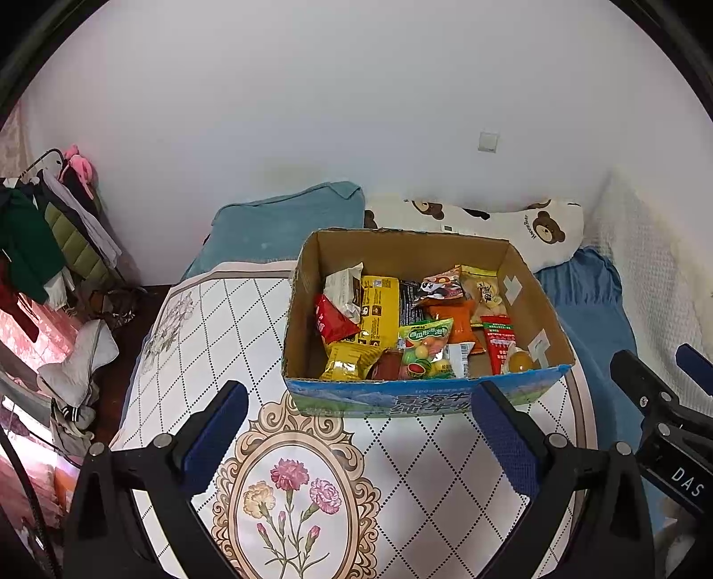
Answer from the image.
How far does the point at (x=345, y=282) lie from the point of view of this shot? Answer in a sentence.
From the viewpoint of this photo, the point at (x=345, y=282) is 0.395 meters away.
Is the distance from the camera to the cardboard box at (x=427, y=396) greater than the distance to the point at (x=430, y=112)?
No
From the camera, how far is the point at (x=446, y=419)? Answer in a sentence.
The distance from the camera to the point at (x=446, y=419) is 0.307 meters.
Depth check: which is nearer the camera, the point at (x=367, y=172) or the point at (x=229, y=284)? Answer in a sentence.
Of the point at (x=229, y=284) and the point at (x=367, y=172), the one nearer the lens is the point at (x=229, y=284).
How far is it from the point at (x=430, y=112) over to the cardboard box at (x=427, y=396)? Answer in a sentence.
The estimated distance from the cardboard box at (x=427, y=396) to the point at (x=430, y=112) is 0.986 meters.
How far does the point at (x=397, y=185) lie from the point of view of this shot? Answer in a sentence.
Looking through the camera, the point at (x=397, y=185) is about 1.059 meters away.
